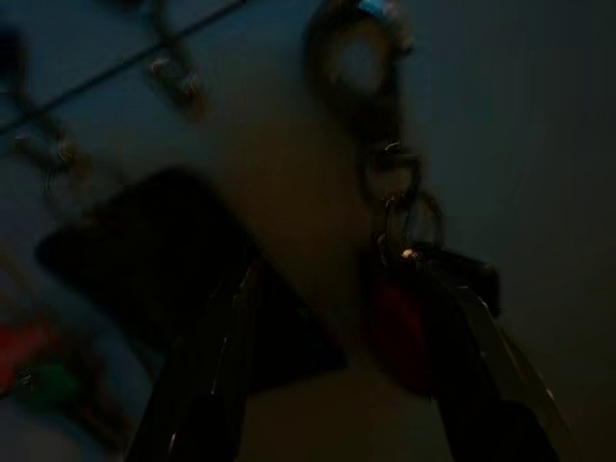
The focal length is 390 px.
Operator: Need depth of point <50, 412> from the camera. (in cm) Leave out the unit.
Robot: 13.5
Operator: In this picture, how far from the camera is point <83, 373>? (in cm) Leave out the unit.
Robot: 13.8
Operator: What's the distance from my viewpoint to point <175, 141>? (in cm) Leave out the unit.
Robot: 10.3
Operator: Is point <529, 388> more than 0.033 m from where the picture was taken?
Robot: yes
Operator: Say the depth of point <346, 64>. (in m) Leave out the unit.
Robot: 0.097
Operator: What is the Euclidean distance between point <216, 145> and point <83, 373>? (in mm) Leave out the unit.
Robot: 100
